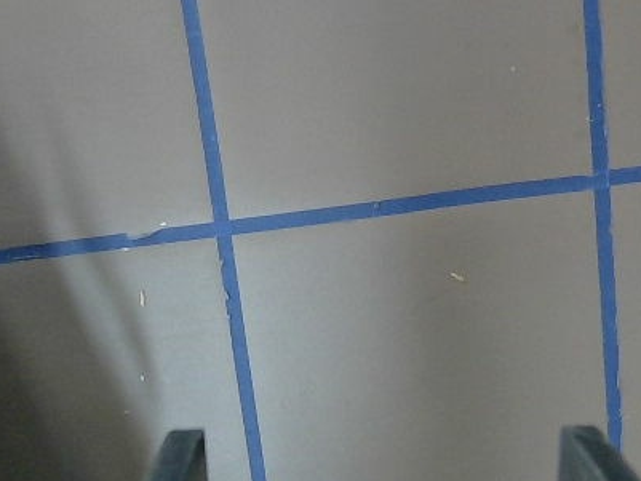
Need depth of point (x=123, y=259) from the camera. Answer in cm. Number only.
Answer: 48.6
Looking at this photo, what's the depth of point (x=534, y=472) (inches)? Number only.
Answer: 19.0
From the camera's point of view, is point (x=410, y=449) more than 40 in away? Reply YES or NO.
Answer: NO
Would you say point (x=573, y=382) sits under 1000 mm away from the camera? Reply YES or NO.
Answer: YES
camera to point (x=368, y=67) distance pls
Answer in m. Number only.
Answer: 0.457
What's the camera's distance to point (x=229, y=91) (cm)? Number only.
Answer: 46.6
